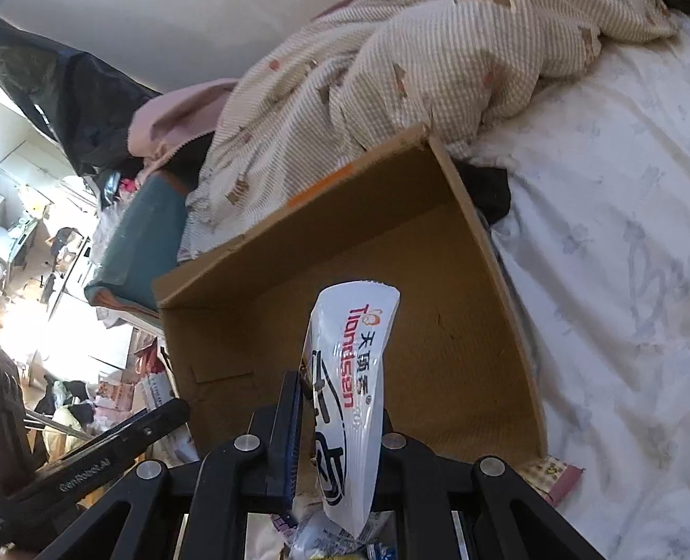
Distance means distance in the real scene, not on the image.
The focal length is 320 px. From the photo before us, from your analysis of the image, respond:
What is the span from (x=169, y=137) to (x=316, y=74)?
0.608 meters

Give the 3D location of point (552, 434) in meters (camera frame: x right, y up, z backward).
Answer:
(0.150, -0.105, -0.174)

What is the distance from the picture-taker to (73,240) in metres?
2.217

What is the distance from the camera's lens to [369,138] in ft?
1.309

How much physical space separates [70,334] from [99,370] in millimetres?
457

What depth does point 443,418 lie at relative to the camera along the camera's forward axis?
0.769 feet

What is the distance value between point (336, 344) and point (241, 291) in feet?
0.795

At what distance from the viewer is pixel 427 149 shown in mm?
168

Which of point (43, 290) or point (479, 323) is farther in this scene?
point (43, 290)

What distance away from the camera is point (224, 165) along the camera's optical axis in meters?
0.653

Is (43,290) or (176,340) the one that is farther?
(43,290)

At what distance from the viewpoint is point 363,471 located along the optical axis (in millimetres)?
67

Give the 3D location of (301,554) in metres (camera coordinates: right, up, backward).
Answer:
(-0.027, -0.198, -0.170)

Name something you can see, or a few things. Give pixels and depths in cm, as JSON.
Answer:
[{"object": "white pouch", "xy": [349, 385], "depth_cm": 8.2}]

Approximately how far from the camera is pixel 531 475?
153mm

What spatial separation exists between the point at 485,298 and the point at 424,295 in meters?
0.050

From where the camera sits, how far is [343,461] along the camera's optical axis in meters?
0.073

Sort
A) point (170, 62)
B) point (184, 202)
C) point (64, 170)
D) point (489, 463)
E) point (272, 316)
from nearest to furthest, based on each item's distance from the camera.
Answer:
point (489, 463)
point (272, 316)
point (184, 202)
point (170, 62)
point (64, 170)
